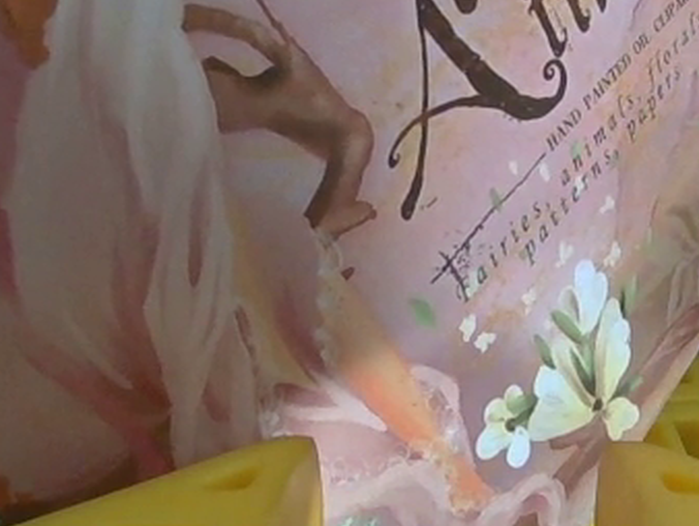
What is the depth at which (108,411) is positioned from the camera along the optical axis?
8.4 cm

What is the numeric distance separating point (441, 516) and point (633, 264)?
2.08 inches

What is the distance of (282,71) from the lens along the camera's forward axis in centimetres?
8.9

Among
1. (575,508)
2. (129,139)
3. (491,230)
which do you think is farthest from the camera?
(575,508)

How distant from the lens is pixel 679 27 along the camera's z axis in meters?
0.132

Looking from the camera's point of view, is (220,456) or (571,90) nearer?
(220,456)

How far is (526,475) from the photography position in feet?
0.410

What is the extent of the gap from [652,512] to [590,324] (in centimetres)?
5.9

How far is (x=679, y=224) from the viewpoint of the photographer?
0.459 feet

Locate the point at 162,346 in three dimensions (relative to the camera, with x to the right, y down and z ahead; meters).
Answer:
(-0.019, 0.008, 0.086)

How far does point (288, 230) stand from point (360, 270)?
1.2 centimetres

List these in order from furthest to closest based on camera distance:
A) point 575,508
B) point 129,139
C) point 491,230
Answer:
point 575,508 > point 491,230 > point 129,139

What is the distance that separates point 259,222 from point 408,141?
23 millimetres

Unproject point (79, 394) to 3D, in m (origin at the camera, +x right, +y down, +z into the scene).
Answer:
(-0.025, 0.012, 0.082)

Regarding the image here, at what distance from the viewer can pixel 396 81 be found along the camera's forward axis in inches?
3.89

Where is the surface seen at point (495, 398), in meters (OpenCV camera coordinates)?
(0.021, 0.019, 0.118)

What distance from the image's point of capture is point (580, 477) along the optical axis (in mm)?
133

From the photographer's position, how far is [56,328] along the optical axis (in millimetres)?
79

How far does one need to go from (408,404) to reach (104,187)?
4.9 centimetres

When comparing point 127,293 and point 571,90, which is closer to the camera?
point 127,293

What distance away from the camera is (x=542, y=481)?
0.127 metres

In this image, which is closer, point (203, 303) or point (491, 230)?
point (203, 303)

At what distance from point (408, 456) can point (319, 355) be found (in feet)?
0.071
